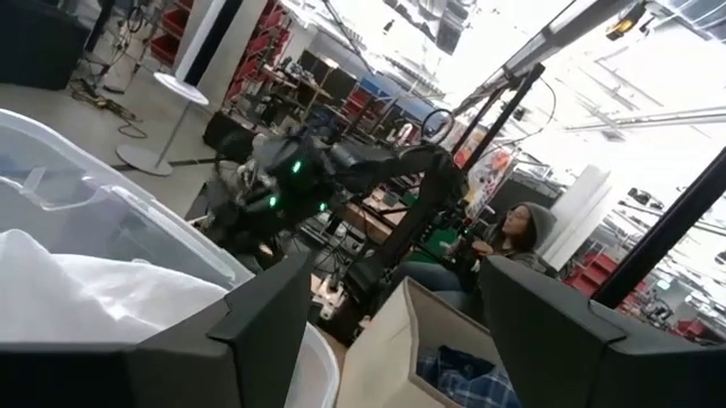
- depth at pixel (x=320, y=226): 298.3 cm.
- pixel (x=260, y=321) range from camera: 6.8 cm.
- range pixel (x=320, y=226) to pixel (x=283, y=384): 292.3 cm.
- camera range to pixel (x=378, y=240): 179.1 cm.
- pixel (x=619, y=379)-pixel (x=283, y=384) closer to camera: Pixel (x=619, y=379).
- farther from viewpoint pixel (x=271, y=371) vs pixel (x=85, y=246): Pixel (x=85, y=246).
